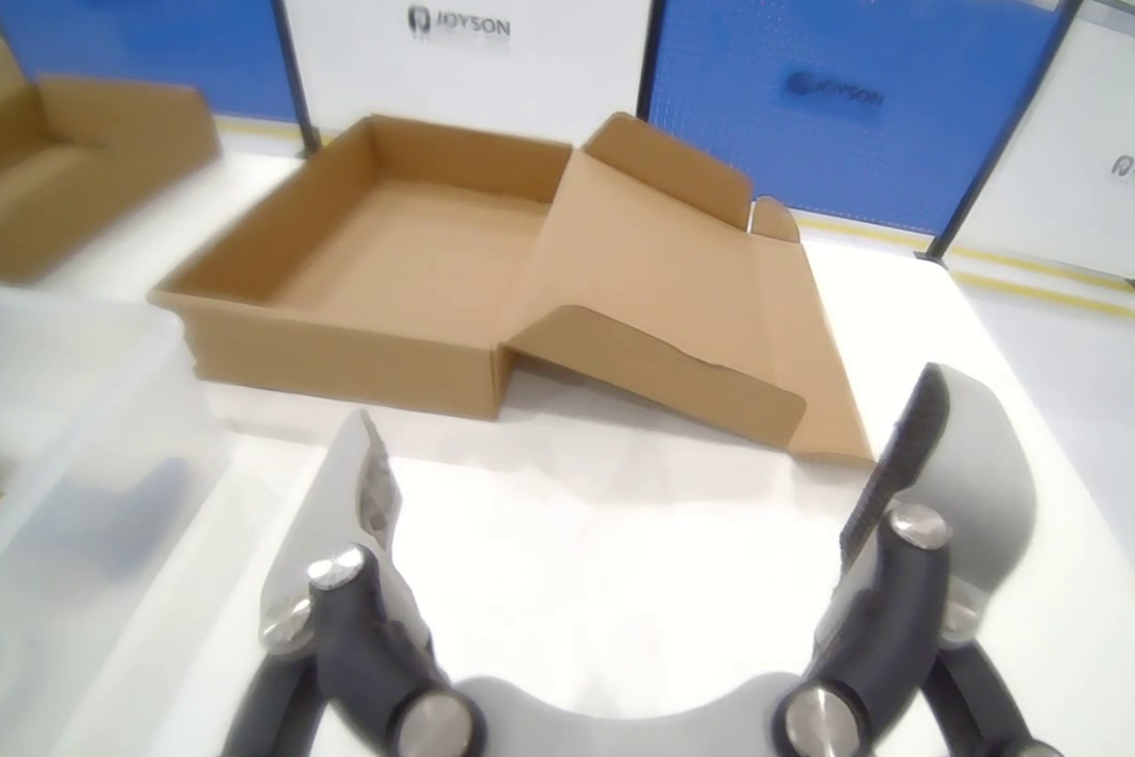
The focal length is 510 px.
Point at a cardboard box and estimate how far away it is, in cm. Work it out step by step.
Position in the image: (418, 255)
Edge pixels: (235, 228), (817, 298)
Size in pixels = √((817 − 235)² + (298 − 228)²) = 586 px
Physical size ≈ 48.8 cm
Depth = focal length × physical size ÷ size in pixels = 510 × 48.8 ÷ 586 = 42.5 cm
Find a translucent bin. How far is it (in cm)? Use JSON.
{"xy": [101, 447], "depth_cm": 20.3}
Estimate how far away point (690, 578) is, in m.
0.287
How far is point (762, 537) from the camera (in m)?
0.312
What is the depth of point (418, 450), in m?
0.320
